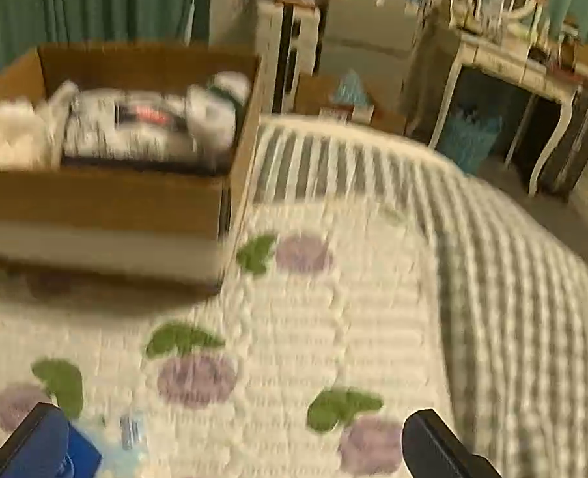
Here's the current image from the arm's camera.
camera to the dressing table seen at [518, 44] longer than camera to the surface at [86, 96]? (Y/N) Y
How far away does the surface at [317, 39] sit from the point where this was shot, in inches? About 60.7 in from the camera.
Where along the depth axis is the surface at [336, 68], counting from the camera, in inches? 65.0 in.
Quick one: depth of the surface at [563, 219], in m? 1.868 m or so.
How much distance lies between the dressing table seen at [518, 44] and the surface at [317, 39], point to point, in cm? Roughly 102.9 cm in a straight line.
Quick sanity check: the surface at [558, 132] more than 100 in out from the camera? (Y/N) N
